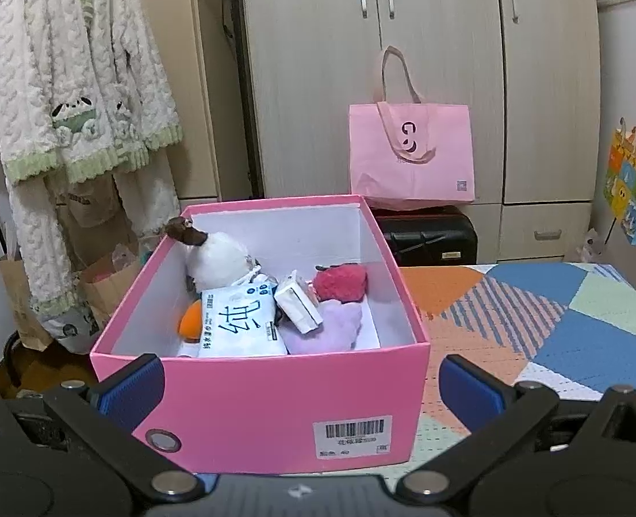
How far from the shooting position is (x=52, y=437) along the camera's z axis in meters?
0.078

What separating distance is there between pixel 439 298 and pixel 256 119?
82.6cm

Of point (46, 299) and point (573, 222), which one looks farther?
point (573, 222)

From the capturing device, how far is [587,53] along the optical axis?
98.6cm

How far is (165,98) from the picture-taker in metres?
1.075

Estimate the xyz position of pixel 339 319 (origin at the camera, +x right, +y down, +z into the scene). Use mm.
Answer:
(20, 56, 391)

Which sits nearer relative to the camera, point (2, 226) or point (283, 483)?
point (283, 483)

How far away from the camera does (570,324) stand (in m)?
0.405

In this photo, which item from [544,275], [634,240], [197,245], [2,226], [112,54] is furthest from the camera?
[2,226]

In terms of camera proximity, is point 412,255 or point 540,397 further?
point 412,255

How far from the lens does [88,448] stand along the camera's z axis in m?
0.067

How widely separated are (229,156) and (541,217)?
1021mm

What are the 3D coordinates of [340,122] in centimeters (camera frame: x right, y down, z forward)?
(6.3, -36.5, 111.6)

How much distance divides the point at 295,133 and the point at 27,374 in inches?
51.38

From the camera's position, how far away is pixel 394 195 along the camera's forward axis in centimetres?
103.5

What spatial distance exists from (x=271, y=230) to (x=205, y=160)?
0.890 meters

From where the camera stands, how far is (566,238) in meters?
1.244

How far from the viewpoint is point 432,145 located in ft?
3.355

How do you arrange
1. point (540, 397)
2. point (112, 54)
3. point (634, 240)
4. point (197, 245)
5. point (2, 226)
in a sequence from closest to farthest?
1. point (540, 397)
2. point (197, 245)
3. point (634, 240)
4. point (112, 54)
5. point (2, 226)

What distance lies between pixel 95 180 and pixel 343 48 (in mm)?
867

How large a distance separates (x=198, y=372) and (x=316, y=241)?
11.38 inches

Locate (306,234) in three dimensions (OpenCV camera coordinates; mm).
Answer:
(-13, -28, 491)

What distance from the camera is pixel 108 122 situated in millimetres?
910
